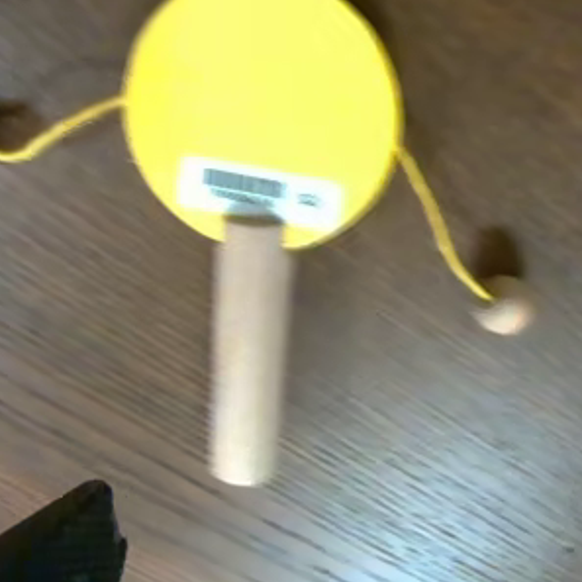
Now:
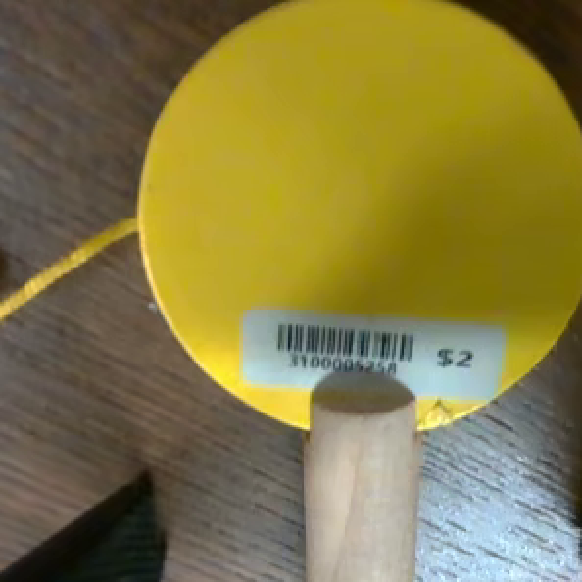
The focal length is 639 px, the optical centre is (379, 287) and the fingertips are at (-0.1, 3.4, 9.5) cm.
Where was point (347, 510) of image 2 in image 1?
[239, 293]
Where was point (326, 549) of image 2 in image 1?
[225, 319]
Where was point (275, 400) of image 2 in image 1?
[200, 218]
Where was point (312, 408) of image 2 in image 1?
[222, 225]
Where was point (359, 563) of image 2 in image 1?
[245, 331]
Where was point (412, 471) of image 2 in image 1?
[282, 274]
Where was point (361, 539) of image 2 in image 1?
[246, 314]
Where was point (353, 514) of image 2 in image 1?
[243, 295]
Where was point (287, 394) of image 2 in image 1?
[207, 214]
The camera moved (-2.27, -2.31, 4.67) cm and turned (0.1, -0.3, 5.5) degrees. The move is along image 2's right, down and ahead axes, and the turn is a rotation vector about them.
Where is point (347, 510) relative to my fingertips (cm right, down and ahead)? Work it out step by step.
Same point in image 1: (239, 293)
Lens distortion: small
Without the rotation = (239, 293) rotated by (-0.1, 0.3, -5.5) degrees = (244, 307)
Shift in y = 307 - 510 = -203 px
Pixels from centre = 307 - 287 = 20 px
Depth = (focal length × move down - pixels from centre × move ahead) / shift = (639 × (-2.31) - 20 × 4.67) / (-203) = (-1476.09 - 93.4) / (-203) = -1569.49 / (-203) = 7.7 cm
Right of the camera = (x - centre x) × depth / focal length = (347 - 379) × 7.7 / 639 = -0.4 cm
Down from the camera = (y - centre y) × depth / focal length = (510 - 287) × 7.7 / 639 = 2.7 cm
Offset = (right, down, depth) - fingertips = (-0.4, 2.7, 7.7) - (-0.1, 3.4, 9.5) = (-0.3, -0.7, -1.8) cm
Would the fingertips close on that exact spot? maybe
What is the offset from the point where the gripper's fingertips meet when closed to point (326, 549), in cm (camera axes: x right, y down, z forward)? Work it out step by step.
Same point in image 1: (225, 319)
Lens distortion: small
Without the rotation = (225, 319) rotated by (-0.1, 0.3, -5.5) degrees = (232, 335)
Shift in y = 335 - 549 = -214 px
Pixels from centre = 335 - 287 = 48 px
Depth = (focal length × move down - pixels from centre × move ahead) / shift = (639 × (-2.31) - 48 × 4.67) / (-214) = (-1476.09 - 224.16) / (-214) = -1700.25 / (-214) = 7.9 cm
Right of the camera = (x - centre x) × depth / focal length = (326 - 379) × 7.9 / 639 = -0.7 cm
Down from the camera = (y - centre y) × depth / focal length = (549 - 287) × 7.9 / 639 = 3.2 cm
Offset = (right, down, depth) - fingertips = (-0.7, 3.2, 7.9) - (-0.1, 3.4, 9.5) = (-0.6, -0.2, -1.6) cm
Would the fingertips close on that exact spot? yes
